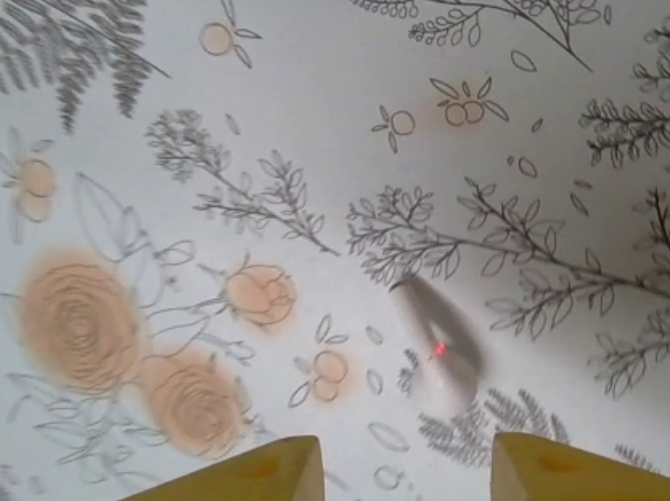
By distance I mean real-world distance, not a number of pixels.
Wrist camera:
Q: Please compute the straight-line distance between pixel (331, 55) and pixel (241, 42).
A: That's roughly 24 mm.
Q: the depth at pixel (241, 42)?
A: About 156 mm.
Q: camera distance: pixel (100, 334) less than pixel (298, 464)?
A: nope
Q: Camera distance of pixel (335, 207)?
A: 155 mm, roughly.
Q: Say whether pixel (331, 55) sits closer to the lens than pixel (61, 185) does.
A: yep
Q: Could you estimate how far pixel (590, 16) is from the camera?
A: The depth is 129 mm.
